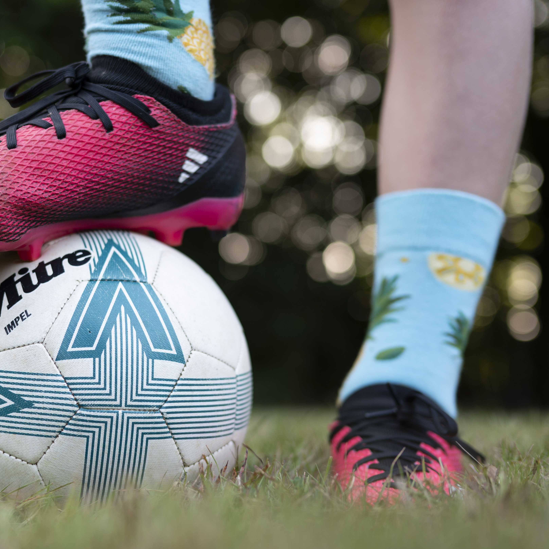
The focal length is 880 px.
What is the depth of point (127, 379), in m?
0.538
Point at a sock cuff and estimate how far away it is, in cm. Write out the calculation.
Position in the image: (439, 223)
Edge pixels: (375, 217), (502, 229)
Apparent span = sqrt((502 - 375)^2 + (229 - 217)^2) = 128 px
Physical span: about 8.9 cm
Depth = focal length * physical span / apparent span = 880 * 8.9 / 128 = 61.2 cm
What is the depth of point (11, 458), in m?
0.540
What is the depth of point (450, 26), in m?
0.614
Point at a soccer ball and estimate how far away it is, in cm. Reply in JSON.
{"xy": [87, 370], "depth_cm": 53.6}
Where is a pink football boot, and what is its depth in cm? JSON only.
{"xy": [62, 173], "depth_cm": 56.0}
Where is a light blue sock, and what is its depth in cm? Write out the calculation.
Position in the image: (426, 290)
Edge pixels: (403, 384), (450, 191)
Apparent span = sqrt((450 - 403)^2 + (384 - 191)^2) = 199 px
Physical span: about 13.9 cm
Depth = focal length * physical span / apparent span = 880 * 13.9 / 199 = 61.5 cm
